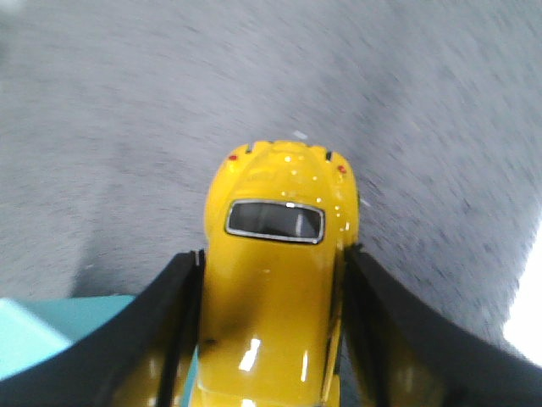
- measured depth of the surface at [306, 386]: 4.1 inches
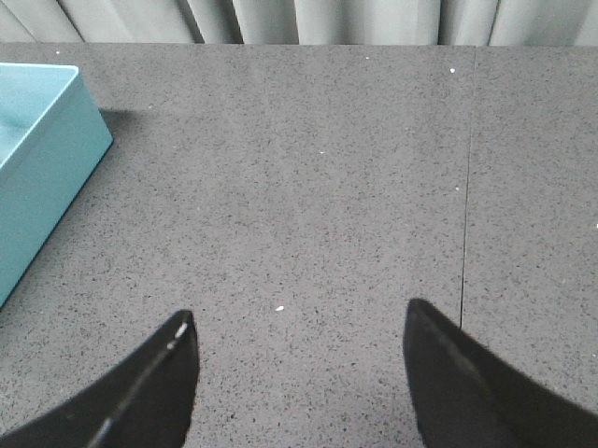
- measured depth of the surface at [61, 431]: 2.6 inches
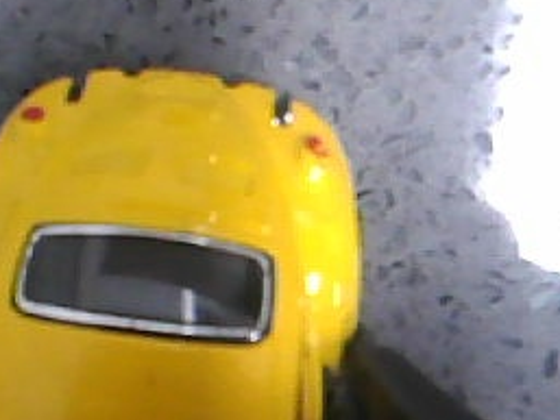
- measured depth of the surface at [190, 68]: 5.3 inches
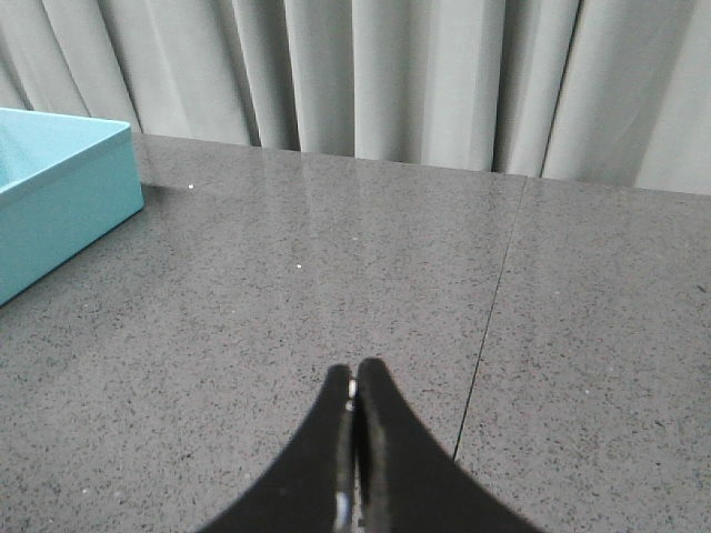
- measured depth of the surface at [253, 419]: 15.3 inches
